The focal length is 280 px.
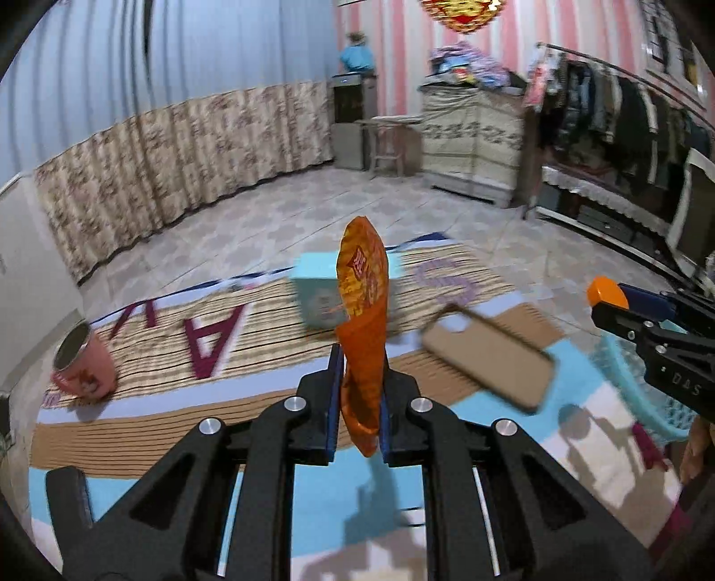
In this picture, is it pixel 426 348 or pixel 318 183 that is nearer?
pixel 426 348

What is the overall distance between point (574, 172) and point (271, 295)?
87.13 inches

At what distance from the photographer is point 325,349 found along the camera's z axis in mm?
276

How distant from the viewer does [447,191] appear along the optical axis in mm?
2096

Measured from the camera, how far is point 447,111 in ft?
5.47

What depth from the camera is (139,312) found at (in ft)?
1.03

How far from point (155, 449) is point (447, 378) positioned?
11.40 inches

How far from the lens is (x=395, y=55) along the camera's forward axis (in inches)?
78.42

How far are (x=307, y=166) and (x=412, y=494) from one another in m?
3.13

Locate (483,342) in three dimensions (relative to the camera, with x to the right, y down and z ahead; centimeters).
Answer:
(13.3, 6.1, 26.6)

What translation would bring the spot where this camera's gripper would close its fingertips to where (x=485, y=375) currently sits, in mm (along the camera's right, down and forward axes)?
(122, 52, 102)

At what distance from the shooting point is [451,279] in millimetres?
360

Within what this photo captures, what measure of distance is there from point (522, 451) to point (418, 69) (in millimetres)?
2852

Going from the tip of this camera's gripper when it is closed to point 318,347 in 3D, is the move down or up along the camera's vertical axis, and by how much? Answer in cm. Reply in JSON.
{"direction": "down", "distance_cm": 3.0}

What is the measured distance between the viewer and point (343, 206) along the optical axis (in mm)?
1858

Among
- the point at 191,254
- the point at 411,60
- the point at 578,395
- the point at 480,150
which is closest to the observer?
the point at 578,395

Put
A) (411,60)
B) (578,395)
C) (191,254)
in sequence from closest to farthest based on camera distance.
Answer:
(578,395) < (191,254) < (411,60)

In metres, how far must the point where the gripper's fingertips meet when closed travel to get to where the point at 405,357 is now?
0.15

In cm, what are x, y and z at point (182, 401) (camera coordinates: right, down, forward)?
(-17.4, 11.7, 21.8)

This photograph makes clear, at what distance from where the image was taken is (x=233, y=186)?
221.1cm

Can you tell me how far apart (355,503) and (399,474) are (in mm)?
40

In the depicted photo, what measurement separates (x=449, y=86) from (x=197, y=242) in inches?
80.90

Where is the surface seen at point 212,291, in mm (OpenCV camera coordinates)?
(-205, 11, 352)

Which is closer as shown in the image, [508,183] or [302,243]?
[302,243]

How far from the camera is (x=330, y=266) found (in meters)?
0.27

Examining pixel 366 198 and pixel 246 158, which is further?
pixel 246 158

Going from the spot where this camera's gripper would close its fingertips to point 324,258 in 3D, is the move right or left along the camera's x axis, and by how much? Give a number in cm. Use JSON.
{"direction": "left", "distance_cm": 3.4}
